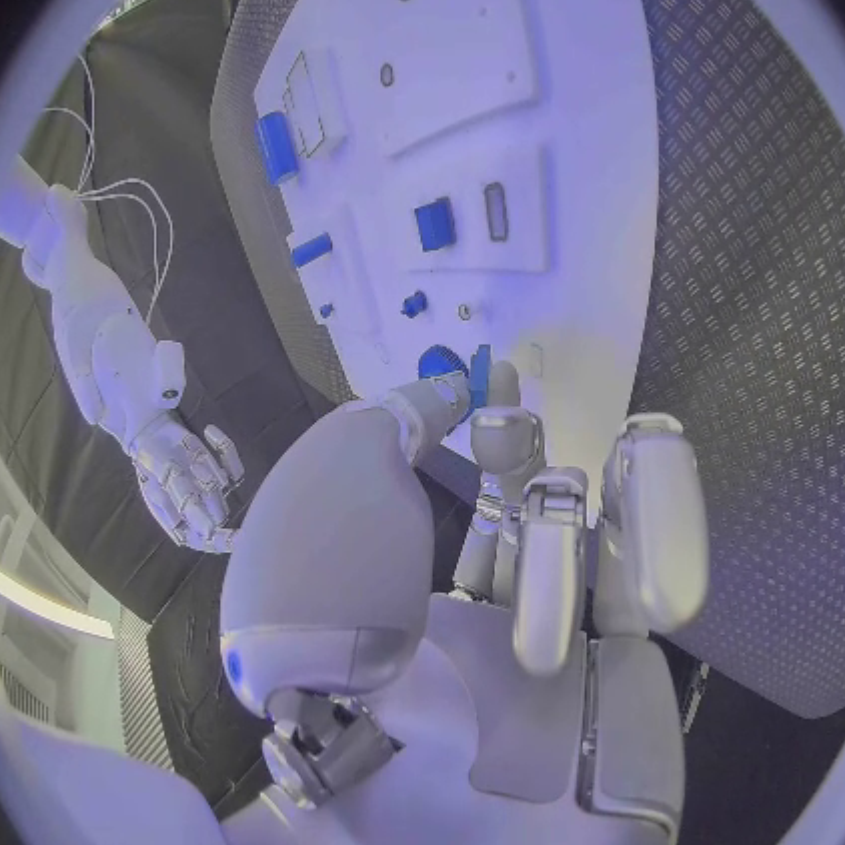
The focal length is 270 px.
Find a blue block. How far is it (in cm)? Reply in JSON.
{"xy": [437, 229], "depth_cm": 13.5}
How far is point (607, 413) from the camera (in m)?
0.145
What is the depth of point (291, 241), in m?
0.289
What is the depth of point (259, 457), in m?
1.138
